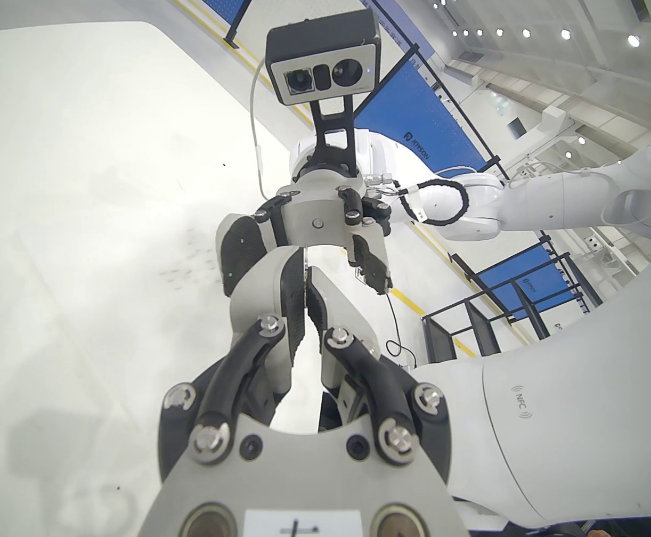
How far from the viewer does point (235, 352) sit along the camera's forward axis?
3.06 inches

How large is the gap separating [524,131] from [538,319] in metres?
4.524

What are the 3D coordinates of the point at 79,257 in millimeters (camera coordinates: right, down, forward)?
(-222, -11, 208)

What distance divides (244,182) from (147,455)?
0.386m

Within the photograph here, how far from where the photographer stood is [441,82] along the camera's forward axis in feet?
8.226

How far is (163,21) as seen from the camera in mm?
1773

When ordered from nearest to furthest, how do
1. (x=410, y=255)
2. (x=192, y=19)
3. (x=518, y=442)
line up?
(x=518, y=442) < (x=192, y=19) < (x=410, y=255)

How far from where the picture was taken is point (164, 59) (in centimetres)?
43.3

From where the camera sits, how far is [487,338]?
2.072 m

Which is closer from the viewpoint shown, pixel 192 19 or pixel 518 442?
pixel 518 442

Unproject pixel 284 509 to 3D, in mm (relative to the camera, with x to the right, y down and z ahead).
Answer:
(-8, 50, 49)

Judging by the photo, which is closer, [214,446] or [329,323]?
[214,446]

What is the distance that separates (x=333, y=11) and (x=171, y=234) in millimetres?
3045

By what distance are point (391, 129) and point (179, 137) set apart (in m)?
3.026

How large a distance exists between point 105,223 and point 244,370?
0.881 ft

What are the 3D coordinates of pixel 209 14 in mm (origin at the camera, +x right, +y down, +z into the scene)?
(-1130, -2499, 2288)

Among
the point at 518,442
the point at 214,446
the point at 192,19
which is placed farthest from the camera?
the point at 192,19

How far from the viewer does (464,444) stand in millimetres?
306

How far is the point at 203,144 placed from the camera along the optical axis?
400 mm

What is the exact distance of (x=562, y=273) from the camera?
370.1 centimetres

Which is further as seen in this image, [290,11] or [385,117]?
[385,117]

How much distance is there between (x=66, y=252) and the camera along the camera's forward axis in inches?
7.95

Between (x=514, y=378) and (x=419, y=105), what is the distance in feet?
10.127
